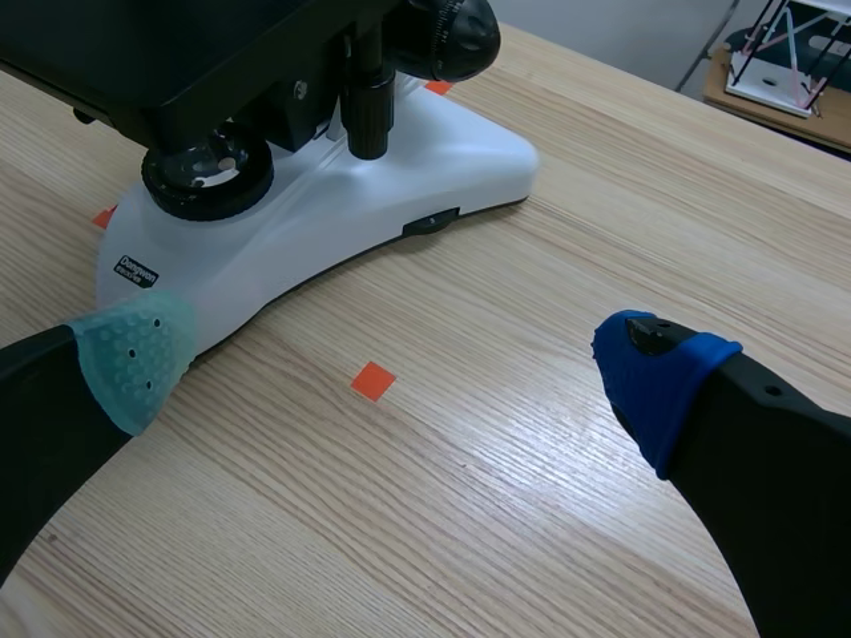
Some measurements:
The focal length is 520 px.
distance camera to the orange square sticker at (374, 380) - 30.7 cm
